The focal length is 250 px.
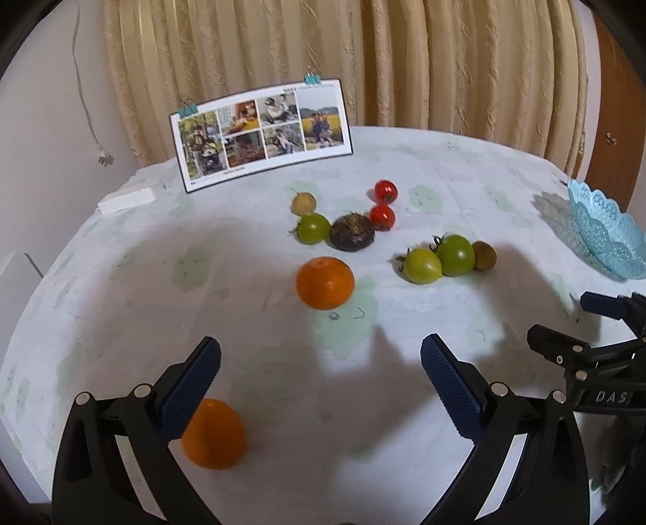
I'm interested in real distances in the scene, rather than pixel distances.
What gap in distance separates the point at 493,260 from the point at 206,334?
9.53 inches

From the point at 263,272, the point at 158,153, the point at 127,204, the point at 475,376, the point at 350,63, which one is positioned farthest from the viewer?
the point at 158,153

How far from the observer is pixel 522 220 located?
9.34 inches

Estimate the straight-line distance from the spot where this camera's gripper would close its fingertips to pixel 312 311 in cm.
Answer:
4.6

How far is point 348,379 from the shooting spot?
138mm

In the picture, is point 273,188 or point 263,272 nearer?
point 263,272

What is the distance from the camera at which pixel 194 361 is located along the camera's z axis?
8.3 centimetres

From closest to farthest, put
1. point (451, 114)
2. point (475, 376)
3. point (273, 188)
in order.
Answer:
point (475, 376)
point (273, 188)
point (451, 114)

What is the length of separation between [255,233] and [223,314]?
0.103m

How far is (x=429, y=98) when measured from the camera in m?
0.668

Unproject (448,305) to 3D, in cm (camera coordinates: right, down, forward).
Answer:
(9.6, 3.0, 16.7)

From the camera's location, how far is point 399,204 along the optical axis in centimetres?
27.4

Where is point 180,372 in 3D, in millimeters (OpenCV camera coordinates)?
(-51, 39, 74)

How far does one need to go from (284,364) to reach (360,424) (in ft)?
0.199

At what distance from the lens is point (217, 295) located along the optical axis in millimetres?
195

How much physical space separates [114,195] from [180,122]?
237 mm

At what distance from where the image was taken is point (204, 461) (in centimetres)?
8.7

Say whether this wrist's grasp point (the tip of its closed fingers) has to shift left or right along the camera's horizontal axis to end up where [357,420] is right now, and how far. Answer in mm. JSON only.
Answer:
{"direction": "right", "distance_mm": 21}

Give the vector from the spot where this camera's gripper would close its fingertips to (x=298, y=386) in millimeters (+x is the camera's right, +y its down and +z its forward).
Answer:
(-13, 38, 6)

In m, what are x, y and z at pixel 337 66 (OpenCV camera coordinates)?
(0.055, -0.645, 0.609)

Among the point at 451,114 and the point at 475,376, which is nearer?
the point at 475,376

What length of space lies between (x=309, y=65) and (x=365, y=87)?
21.1cm

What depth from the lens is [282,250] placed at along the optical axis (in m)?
0.229

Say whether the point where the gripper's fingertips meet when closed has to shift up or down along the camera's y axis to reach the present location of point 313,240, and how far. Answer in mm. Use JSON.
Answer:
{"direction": "up", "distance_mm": 58}

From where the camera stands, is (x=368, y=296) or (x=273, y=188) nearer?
(x=368, y=296)

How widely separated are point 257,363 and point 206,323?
57mm

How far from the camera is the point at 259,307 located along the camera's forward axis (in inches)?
7.20
